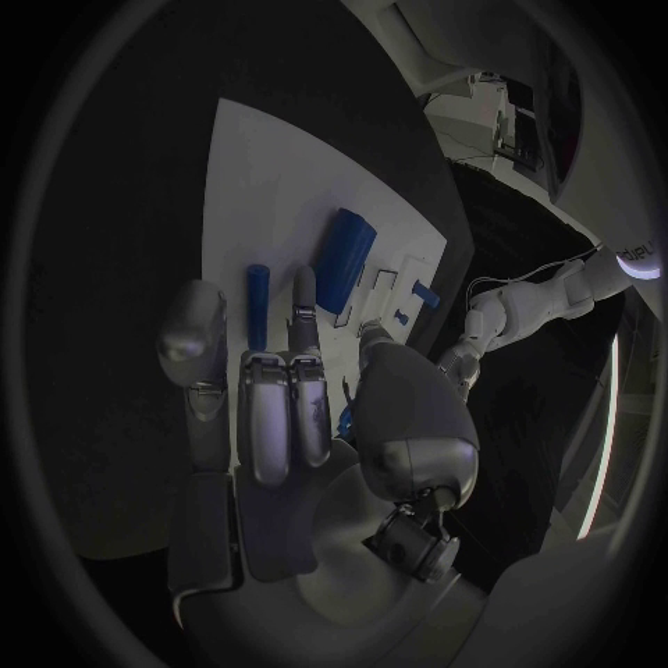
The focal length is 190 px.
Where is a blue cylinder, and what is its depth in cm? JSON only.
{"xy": [344, 253], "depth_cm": 12.9}
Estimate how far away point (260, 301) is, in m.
0.114
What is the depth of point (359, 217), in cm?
12.3
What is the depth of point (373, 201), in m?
0.155
